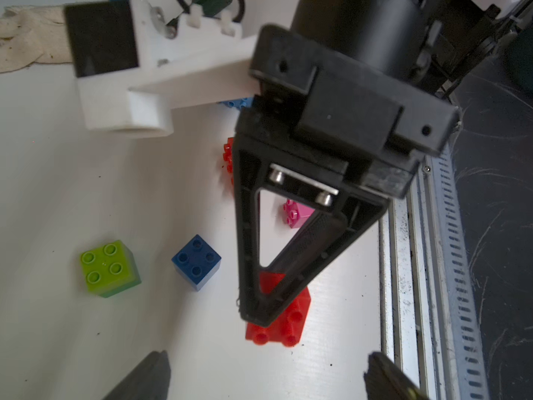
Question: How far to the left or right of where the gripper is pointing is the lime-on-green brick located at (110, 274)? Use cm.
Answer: left 12.7 centimetres

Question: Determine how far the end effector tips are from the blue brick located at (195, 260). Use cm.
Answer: around 14.4 centimetres

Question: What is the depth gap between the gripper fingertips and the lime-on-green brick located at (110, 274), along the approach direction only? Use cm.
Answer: around 10.1 centimetres

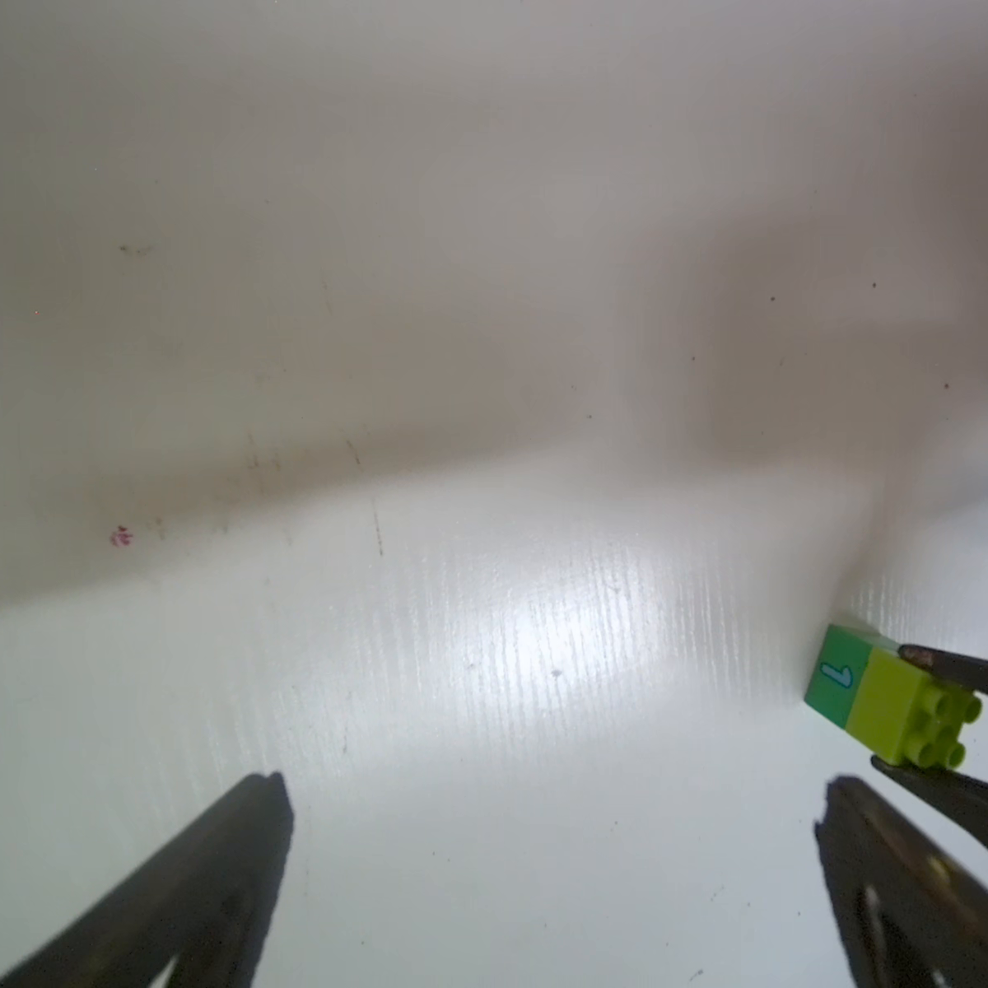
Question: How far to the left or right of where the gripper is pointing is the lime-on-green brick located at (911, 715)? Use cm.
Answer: right 12.2 centimetres

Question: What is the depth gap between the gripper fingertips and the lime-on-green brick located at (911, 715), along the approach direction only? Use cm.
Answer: around 7.3 centimetres

